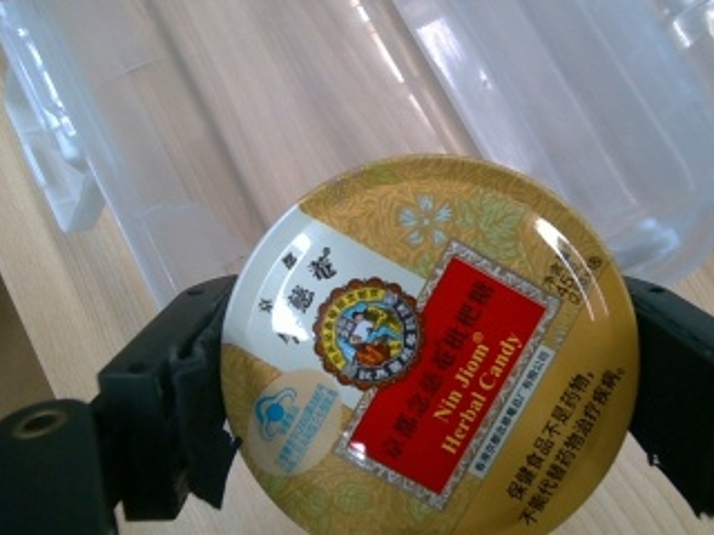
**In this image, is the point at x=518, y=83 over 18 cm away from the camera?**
yes

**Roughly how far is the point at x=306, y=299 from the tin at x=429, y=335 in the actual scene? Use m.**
approx 0.02 m

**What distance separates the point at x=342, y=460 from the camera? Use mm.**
75 mm, roughly.

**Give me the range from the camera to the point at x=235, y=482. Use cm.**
24 cm, roughly.

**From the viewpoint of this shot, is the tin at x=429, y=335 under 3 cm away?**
no

